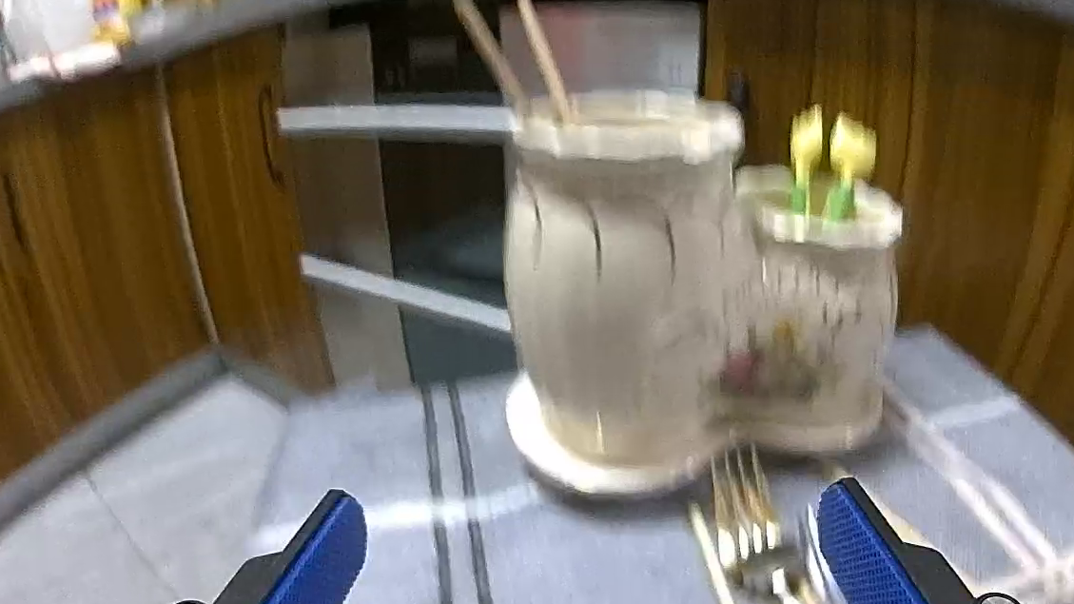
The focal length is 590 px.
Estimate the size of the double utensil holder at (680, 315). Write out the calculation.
Actual size ≈ 15.1 cm
Edges: (697, 472), (706, 102)
Size in the image = sqrt((706 - 697)^2 + (472 - 102)^2) = 370 px
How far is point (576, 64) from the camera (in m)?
0.488
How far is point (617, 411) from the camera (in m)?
0.216
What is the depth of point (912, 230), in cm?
41.3
